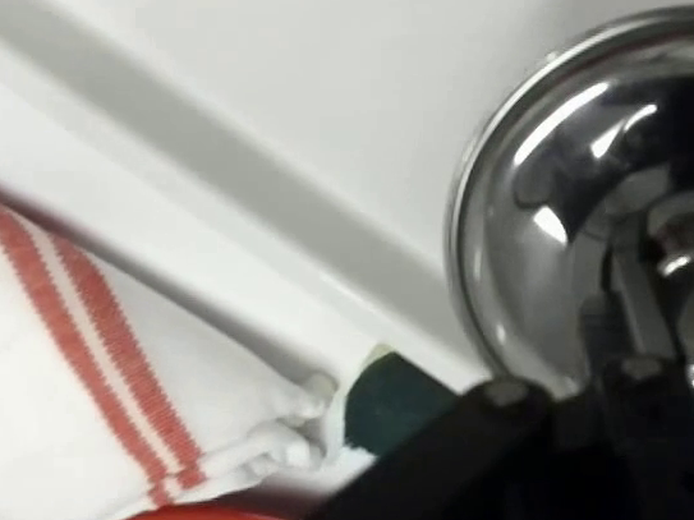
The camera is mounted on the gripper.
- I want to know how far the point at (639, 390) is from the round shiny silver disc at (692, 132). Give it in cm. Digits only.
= 6.4
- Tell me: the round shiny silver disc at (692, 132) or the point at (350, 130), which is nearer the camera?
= round shiny silver disc at (692, 132)
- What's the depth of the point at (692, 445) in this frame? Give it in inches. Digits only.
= 4.0
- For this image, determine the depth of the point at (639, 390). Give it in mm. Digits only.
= 120
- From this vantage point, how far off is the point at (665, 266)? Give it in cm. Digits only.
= 15.7
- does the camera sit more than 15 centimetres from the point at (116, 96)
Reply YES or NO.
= YES.
